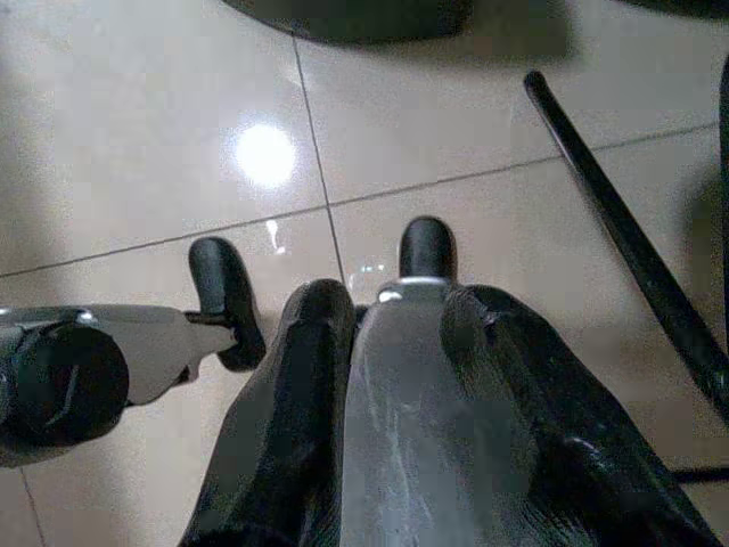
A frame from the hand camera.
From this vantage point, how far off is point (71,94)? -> approx. 25in
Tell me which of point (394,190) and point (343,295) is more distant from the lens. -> point (394,190)
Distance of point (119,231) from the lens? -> approx. 25in
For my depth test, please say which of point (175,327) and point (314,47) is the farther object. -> point (314,47)
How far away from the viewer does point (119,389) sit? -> approx. 13in
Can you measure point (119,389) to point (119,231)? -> approx. 15in
